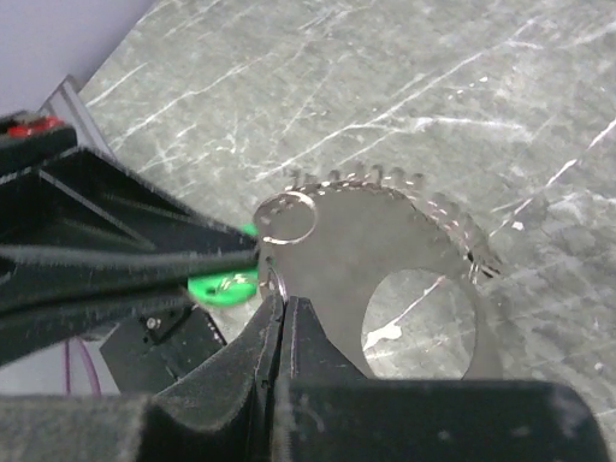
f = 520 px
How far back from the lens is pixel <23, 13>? It's roughly 0.603 meters from the lens.
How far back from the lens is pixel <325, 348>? It's roughly 0.100 meters from the lens.
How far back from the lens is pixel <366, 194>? It's roughly 0.194 meters from the lens.
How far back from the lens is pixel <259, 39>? It's roughly 0.558 meters from the lens.
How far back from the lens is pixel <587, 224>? It's roughly 0.369 meters from the lens.
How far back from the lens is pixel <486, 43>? It's roughly 0.438 meters from the lens.
